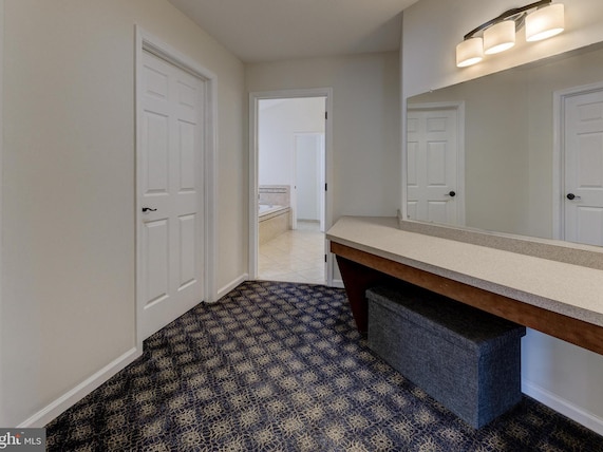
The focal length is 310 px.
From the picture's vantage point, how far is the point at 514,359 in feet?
4.66

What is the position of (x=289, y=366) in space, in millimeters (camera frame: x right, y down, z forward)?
(-63, 791, 1768)

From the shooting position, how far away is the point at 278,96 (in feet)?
10.5

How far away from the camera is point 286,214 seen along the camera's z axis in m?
6.93

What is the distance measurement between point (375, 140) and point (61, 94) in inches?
93.8

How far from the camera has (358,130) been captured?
3.03 meters

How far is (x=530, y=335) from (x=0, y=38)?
2517 mm

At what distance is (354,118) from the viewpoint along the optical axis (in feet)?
9.95

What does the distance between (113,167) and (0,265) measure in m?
0.71

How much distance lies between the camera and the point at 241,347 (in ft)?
6.53

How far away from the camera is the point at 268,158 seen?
24.1ft

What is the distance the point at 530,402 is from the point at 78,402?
2.11m

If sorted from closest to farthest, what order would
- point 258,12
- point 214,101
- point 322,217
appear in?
point 258,12 < point 214,101 < point 322,217

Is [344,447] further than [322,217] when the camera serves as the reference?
No

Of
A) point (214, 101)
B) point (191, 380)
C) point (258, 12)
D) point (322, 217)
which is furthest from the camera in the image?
point (322, 217)

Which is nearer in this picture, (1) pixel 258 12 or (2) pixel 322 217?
(1) pixel 258 12

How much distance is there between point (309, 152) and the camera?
816cm

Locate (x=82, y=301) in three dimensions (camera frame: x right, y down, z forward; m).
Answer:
(-1.06, 0.37, 1.57)

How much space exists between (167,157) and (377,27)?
6.25 feet

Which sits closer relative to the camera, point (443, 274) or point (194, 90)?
point (443, 274)

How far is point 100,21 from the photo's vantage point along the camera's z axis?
162 centimetres

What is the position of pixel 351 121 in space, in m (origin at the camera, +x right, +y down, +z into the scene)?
(0.49, -1.01, 3.04)

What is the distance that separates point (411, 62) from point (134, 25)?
68.4 inches
